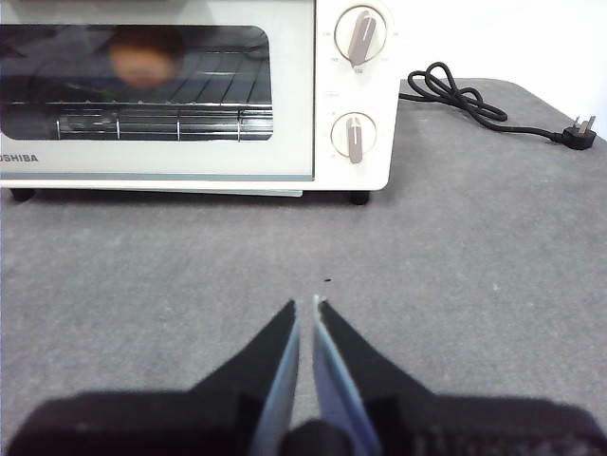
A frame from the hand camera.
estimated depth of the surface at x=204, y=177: 370 millimeters
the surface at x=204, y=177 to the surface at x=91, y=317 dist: 145 millimeters
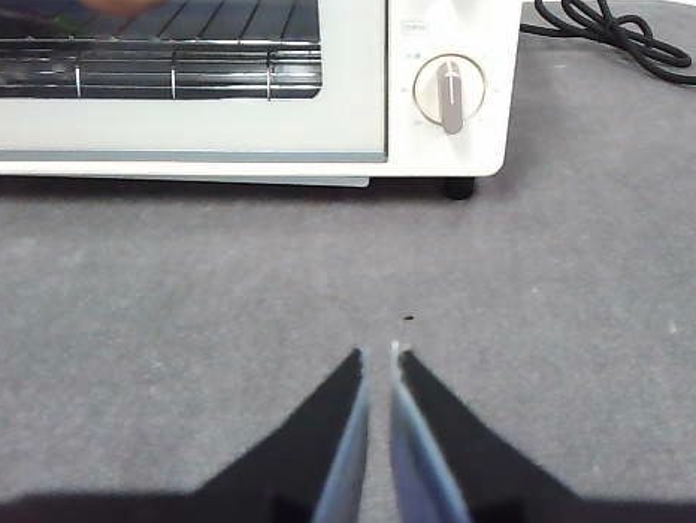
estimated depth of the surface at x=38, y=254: 363 millimeters
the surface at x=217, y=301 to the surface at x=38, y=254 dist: 106 millimeters
